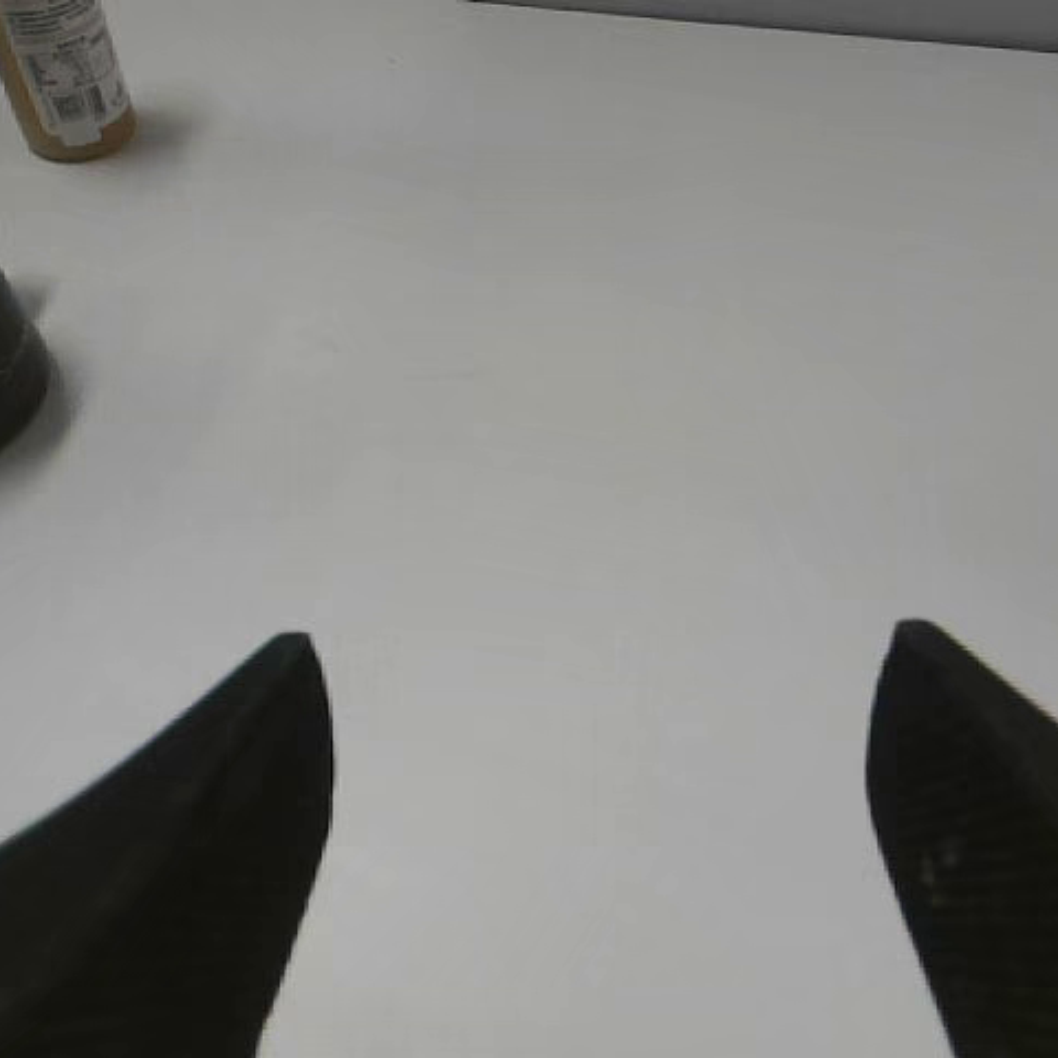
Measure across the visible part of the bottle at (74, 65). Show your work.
True span: about 4.9 cm
Opposite edges: (7, 88), (114, 52)
Span in the image = sqrt((114 - 7)^2 + (88 - 52)^2) = 113 px
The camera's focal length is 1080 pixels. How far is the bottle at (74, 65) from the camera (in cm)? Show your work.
Depth = focal length * true span / span in the image = 1080 * 4.9 / 113 = 46.8 cm
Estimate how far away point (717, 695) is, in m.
0.358
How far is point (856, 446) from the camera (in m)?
0.429
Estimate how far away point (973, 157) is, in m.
0.558
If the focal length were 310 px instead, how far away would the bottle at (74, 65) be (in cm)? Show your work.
Depth = focal length * true span / span in the image = 310 * 4.9 / 113 = 13.4 cm
